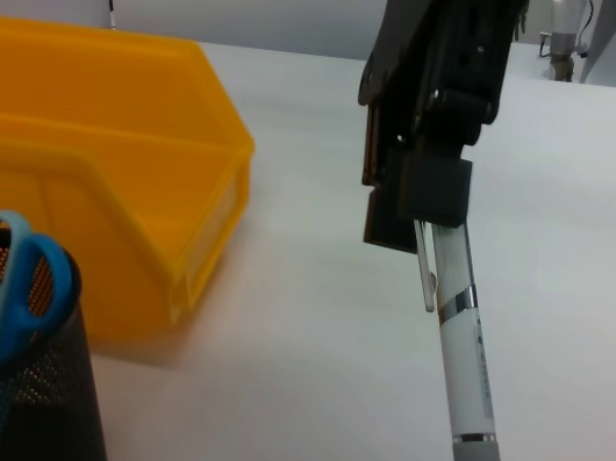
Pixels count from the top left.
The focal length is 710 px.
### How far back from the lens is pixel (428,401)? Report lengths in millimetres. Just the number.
351

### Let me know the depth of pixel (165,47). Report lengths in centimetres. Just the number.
40.7

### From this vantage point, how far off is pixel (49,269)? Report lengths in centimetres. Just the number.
27.7

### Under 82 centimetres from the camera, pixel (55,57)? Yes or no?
yes

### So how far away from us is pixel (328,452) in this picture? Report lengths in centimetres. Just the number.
32.3

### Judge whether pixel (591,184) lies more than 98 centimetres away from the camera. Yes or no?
no

